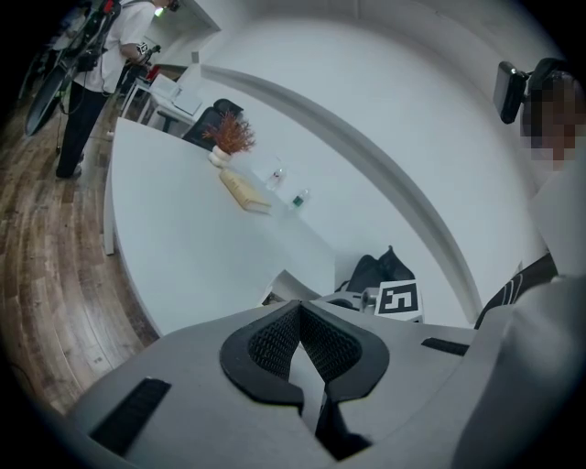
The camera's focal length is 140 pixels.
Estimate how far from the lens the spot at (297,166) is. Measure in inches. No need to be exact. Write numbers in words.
Forty inches.

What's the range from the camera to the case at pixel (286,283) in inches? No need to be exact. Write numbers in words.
Eleven inches.

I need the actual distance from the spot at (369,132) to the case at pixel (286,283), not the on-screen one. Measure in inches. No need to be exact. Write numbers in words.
Forty inches.

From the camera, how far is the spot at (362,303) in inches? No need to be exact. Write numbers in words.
Eight inches.

